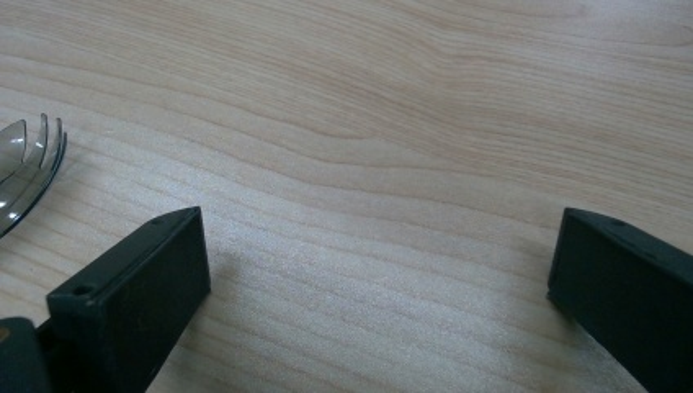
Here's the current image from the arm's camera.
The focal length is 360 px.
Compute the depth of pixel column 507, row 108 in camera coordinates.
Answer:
121 mm.
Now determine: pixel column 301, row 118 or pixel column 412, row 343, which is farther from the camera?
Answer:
Pixel column 301, row 118.
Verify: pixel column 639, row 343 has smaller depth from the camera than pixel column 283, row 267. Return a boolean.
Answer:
True
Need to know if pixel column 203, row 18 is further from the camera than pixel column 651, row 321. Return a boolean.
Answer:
True
